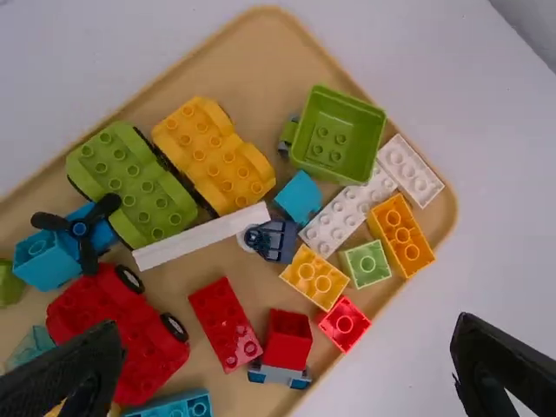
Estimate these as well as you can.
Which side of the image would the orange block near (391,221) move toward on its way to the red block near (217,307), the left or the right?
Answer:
left
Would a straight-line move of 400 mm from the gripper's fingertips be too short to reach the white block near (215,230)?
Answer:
nope
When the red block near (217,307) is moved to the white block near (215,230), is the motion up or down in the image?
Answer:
up
